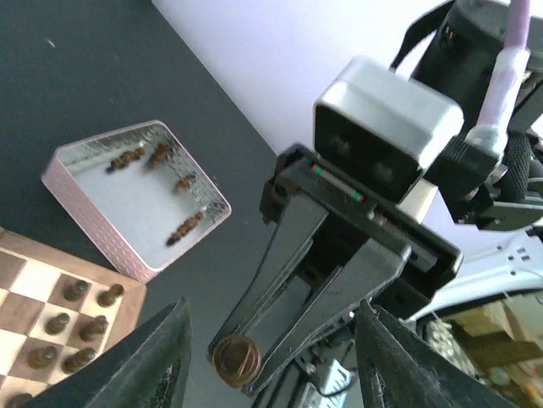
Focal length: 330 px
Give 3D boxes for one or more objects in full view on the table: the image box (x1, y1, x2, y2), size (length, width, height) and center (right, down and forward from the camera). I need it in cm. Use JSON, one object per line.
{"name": "pink storage box", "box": [42, 121, 232, 283], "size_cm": [18.0, 17.8, 5.0], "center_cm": [-16.1, -1.2, 43.4]}

